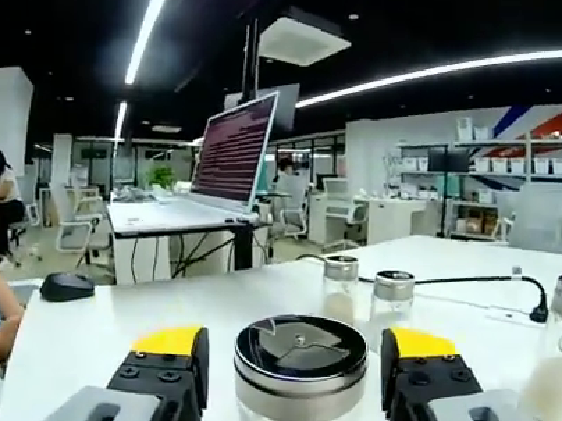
Work out which of the mouse seen at (67, 285) and the white table seen at (106, 338) is closer to the camera.

The white table.

Is it the case that the spot at pixel (114, 10) lies farther from the camera than the spot at pixel (324, 403)?

Yes.

So how far away from us is the spot at pixel (351, 197) in this picture?

3.77 meters.

In terms of distance from the camera, does the spot at pixel (291, 53) exceed the spot at pixel (420, 186)?

No.

From the camera's point of view, is the spot at pixel (226, 334) more than 0.24 meters away?

Yes.

How far back from the lens is the spot at pixel (390, 103)?

4.82 meters.

Estimate, in the real 3D scene, the distance from the white table seen at (106, 338) to the spot at pixel (420, 186).

5.15 meters.

